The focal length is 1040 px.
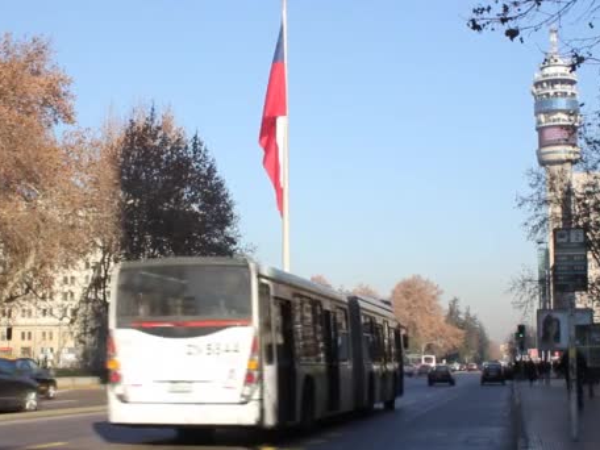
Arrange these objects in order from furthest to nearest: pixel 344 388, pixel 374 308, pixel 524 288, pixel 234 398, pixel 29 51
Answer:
pixel 524 288 > pixel 29 51 > pixel 374 308 > pixel 344 388 > pixel 234 398

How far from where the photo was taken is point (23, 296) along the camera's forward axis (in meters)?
52.5

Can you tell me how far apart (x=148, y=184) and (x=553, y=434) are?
1590 inches

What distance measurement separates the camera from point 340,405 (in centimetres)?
2226

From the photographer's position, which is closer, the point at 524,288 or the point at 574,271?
the point at 574,271

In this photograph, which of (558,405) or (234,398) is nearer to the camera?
(234,398)

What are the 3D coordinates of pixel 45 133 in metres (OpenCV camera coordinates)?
(-12.20, -4.38, 49.28)

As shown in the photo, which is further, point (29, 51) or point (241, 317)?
point (29, 51)

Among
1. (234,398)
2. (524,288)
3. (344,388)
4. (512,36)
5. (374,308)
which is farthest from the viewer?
(524,288)

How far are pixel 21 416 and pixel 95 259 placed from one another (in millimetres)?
39427

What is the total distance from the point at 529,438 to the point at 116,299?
764 centimetres

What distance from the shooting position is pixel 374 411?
99.6ft

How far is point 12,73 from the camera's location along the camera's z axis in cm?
4607

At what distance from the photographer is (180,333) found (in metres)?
16.2

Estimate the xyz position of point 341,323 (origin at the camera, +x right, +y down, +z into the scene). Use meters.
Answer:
(0.91, 2.16, 22.82)

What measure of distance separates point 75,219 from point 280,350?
31.3 metres

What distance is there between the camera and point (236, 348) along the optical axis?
16.1 meters

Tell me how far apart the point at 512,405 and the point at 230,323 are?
1887cm

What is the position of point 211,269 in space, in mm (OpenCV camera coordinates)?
(-1423, 706, 16558)

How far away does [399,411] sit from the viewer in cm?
3085

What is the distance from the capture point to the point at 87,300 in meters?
62.3

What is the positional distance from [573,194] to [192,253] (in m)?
20.5

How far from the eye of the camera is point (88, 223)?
48065mm
